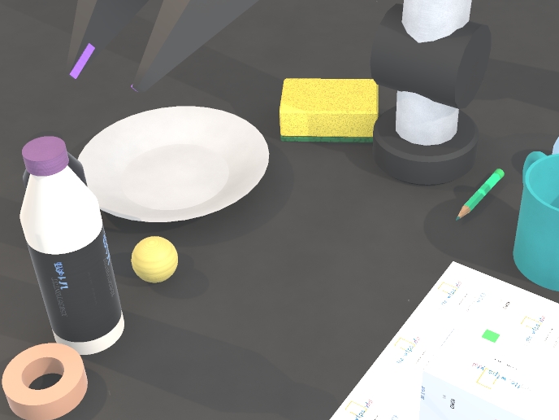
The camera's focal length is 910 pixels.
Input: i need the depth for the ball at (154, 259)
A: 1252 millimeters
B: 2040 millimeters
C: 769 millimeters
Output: C
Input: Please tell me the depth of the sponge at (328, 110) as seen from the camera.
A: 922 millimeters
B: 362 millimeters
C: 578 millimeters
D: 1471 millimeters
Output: A
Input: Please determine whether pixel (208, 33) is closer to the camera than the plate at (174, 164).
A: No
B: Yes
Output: B
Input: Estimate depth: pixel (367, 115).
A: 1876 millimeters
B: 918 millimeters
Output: B
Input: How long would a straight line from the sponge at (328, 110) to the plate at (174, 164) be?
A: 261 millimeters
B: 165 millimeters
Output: B
